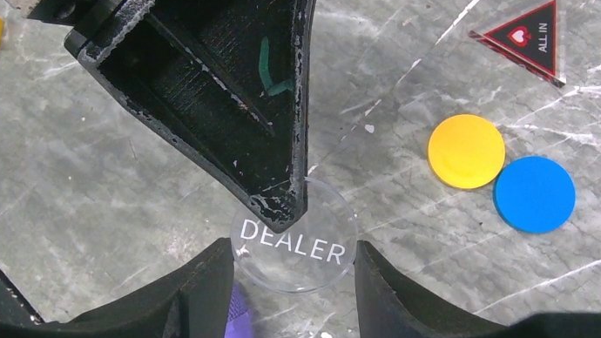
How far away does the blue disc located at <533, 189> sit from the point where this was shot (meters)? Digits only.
0.243

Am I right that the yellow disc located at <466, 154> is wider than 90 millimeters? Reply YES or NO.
NO

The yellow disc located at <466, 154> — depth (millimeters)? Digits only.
249

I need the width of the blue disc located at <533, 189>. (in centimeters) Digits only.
5.1

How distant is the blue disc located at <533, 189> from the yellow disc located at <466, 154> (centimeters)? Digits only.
4.8

